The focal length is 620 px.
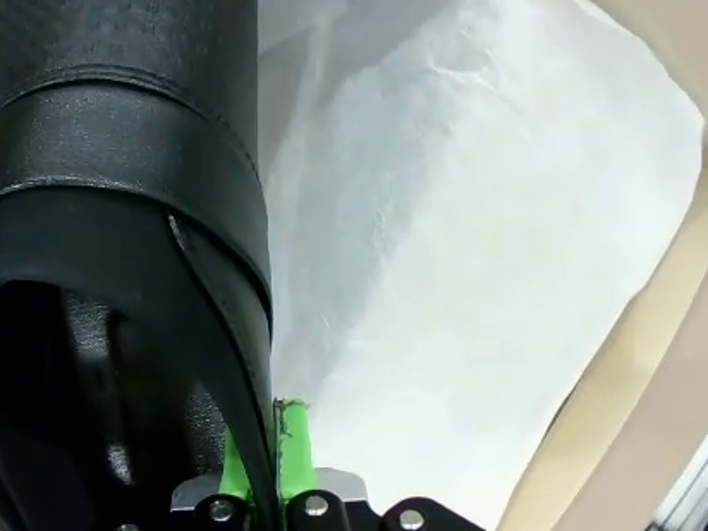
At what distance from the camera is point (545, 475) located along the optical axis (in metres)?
0.394

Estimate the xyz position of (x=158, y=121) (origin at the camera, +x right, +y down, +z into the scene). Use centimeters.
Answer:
(-3.3, -2.4, 10.0)

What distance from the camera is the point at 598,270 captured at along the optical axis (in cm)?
33.0

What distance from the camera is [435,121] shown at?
0.756 feet

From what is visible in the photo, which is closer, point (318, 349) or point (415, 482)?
point (318, 349)

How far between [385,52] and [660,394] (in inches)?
12.44

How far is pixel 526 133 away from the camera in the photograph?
9.73 inches

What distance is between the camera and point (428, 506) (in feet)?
0.345

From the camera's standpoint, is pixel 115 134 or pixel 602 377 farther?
pixel 602 377

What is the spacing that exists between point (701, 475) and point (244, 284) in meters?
0.686

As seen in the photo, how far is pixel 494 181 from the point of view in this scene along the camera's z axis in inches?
9.78

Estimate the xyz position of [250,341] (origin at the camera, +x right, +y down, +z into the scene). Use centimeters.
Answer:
(-1.7, 1.3, 10.4)

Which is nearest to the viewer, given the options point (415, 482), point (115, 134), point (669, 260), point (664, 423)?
point (115, 134)

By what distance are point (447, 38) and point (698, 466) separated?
59.5 centimetres

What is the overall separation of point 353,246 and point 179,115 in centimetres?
14.0

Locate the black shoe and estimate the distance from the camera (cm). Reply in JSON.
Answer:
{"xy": [117, 128], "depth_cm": 9.6}

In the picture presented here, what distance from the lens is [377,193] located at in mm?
235

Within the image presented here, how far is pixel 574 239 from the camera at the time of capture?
0.301 meters
